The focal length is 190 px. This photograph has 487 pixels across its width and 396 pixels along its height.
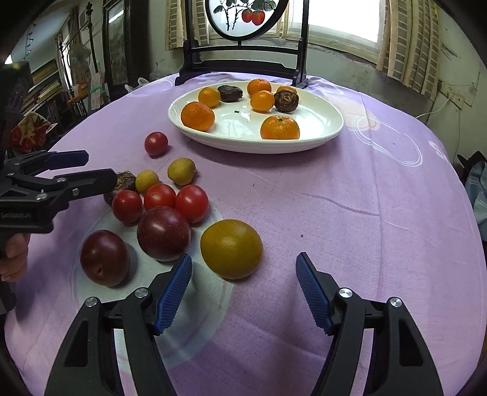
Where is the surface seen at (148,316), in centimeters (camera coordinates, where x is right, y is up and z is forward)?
(-3.9, -4.5, 6.1)

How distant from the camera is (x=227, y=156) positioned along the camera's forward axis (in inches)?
8.06

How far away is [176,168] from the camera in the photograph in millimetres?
162

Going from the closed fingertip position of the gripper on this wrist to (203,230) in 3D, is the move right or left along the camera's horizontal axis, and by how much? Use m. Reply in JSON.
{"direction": "left", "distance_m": 0.034}

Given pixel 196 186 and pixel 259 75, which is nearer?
pixel 196 186

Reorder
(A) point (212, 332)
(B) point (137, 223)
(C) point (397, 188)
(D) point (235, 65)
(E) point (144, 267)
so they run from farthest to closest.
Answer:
(D) point (235, 65)
(C) point (397, 188)
(B) point (137, 223)
(E) point (144, 267)
(A) point (212, 332)

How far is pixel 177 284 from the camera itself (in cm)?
8.8

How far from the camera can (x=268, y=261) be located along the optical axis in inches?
5.13

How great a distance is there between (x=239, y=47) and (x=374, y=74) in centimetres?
77.4

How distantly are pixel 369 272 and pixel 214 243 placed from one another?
0.122 meters

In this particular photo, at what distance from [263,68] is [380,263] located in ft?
1.600

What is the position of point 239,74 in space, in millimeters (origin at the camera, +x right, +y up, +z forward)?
(-14, 385, 448)

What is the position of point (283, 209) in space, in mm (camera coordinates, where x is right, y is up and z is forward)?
(34, -2, 160)

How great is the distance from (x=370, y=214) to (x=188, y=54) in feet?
2.019

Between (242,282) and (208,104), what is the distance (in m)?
0.273

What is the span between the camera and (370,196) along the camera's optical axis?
16.9 cm

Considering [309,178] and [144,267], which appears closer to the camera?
[144,267]

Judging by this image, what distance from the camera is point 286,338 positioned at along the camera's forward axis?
0.095 metres

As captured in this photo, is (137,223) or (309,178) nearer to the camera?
(137,223)

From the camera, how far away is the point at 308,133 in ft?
0.765

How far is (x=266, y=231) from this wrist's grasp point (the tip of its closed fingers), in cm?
3.0

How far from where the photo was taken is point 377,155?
21.3cm

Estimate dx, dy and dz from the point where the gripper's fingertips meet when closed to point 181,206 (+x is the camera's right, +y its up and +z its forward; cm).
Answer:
(-4.9, 3.7, 0.8)

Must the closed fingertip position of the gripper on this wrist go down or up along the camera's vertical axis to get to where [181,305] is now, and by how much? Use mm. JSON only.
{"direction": "down", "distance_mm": 30}

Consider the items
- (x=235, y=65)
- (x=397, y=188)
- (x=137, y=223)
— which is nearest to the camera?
(x=137, y=223)

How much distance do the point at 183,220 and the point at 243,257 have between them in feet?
0.158

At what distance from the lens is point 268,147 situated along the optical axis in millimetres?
168
